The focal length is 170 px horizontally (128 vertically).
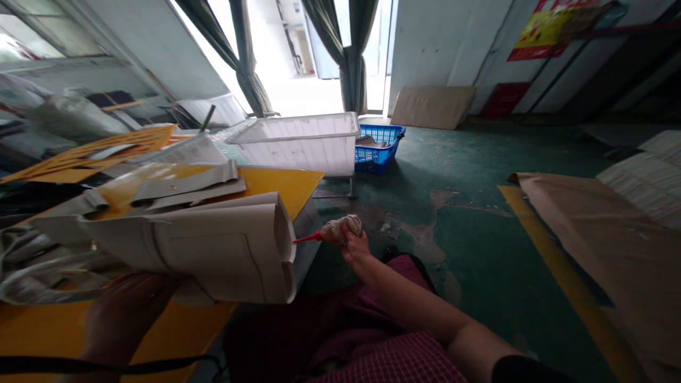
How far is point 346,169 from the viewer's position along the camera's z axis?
1.07 m

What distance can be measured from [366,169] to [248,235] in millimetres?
1536

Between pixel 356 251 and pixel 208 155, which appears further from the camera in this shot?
pixel 208 155

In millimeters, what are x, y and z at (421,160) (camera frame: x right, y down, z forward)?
(880, -494, 1930)

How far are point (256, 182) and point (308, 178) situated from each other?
20.9 cm

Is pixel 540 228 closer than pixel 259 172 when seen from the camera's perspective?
No

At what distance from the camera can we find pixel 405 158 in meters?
2.00

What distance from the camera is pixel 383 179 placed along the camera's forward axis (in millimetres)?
1655

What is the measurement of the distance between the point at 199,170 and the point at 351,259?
878 millimetres

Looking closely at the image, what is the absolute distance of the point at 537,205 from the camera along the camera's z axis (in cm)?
114.6

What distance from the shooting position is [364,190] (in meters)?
1.53

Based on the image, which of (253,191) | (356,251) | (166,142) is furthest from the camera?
(166,142)

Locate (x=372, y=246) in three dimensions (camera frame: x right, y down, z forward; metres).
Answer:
(0.178, 0.444, 1.070)

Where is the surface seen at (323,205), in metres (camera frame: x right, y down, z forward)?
(-0.165, 0.128, 1.382)

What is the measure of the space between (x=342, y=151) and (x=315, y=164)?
201mm

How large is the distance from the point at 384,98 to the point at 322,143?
309.3 centimetres

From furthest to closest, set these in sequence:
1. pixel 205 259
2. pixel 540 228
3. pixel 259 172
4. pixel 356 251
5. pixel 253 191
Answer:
1. pixel 540 228
2. pixel 259 172
3. pixel 253 191
4. pixel 356 251
5. pixel 205 259

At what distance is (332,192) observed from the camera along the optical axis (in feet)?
5.03

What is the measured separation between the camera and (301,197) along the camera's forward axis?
1.854ft

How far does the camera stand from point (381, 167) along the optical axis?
5.253 ft

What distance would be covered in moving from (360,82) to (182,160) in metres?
2.91

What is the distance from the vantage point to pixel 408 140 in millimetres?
2367
